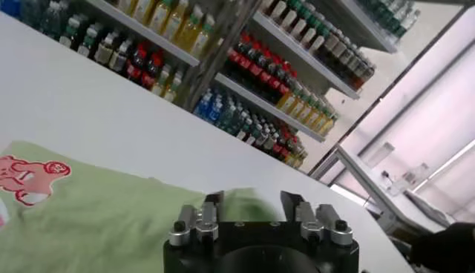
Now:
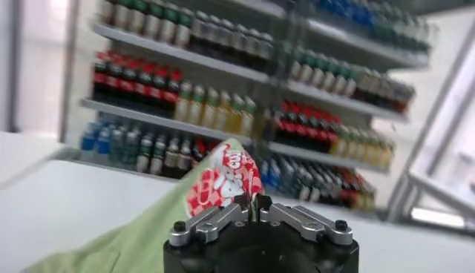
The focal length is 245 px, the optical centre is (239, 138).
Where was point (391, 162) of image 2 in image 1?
[329, 132]
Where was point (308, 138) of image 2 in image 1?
[259, 81]
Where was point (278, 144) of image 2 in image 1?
[226, 77]
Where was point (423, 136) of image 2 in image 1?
[362, 117]
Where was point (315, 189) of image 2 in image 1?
[251, 137]
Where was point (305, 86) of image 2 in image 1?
[273, 24]
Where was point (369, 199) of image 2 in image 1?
[298, 160]
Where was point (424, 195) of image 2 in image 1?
[345, 173]
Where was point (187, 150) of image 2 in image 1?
[123, 50]
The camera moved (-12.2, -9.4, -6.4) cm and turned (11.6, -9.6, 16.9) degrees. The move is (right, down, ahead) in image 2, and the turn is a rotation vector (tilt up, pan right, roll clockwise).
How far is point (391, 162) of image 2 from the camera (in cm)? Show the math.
Same point in image 1: (329, 132)
Lens distortion: small
With the camera's turn undone = (329, 132) rotated by (-11.6, 9.6, -16.9) degrees = (380, 148)
Disparity in y = 148 - 162 = -14 px
Pixels from centre = 148 - 138 = 10 px
Depth = (focal length * move down - pixels from centre * move ahead) / disparity = (245 * (-9.4) - 10 * (-6.4)) / (-14) = (-2303 - (-64)) / (-14) = -2239 / (-14) = 159.9 cm
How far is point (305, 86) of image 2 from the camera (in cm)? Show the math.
Same point in image 1: (273, 24)
Lens distortion: small
With the camera's turn undone = (273, 24) rotated by (-11.6, 9.6, -16.9) degrees = (285, 67)
Disparity in x = 285 - 305 = -20 px
Pixels from centre = 285 - 239 = 46 px
Depth = (focal length * move right - pixels from centre * move ahead) / disparity = (245 * (-12.2) - 46 * (-6.4)) / (-20) = (-2989 - (-294.4)) / (-20) = -2694.6 / (-20) = 134.7 cm
